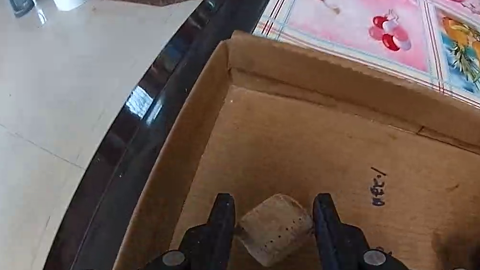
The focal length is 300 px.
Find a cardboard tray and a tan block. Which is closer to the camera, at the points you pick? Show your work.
Cardboard tray: at (271, 118), depth: about 17.1 cm
Tan block: at (276, 226), depth: about 10.8 cm
Depths: 10.8 < 17.1
Answer: tan block
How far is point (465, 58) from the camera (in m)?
0.239
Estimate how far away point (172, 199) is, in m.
0.127
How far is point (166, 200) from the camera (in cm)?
12.2
